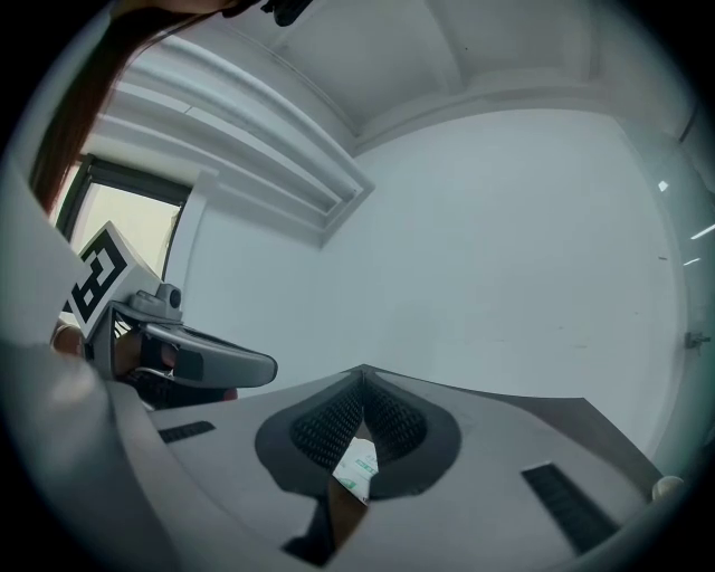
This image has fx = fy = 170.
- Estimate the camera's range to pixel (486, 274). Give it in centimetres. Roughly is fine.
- 71 centimetres
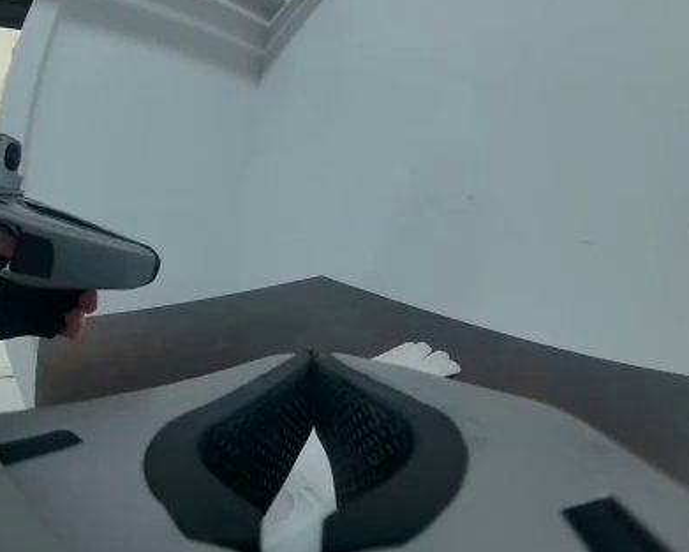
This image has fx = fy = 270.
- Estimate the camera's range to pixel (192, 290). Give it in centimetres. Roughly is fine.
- 113 centimetres
